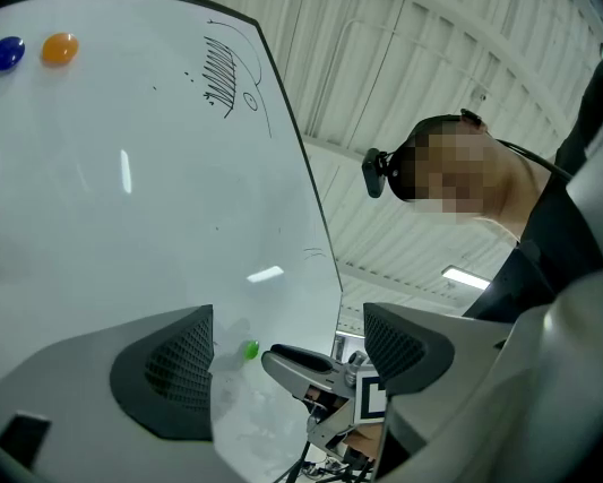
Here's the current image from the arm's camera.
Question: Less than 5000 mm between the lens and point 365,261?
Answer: yes

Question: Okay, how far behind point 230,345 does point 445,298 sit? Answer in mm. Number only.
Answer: 2835

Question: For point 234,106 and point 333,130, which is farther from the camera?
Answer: point 333,130

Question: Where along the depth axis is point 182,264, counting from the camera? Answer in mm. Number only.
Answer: 140

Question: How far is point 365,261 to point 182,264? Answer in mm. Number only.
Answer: 2808

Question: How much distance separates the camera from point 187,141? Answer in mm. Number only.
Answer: 134

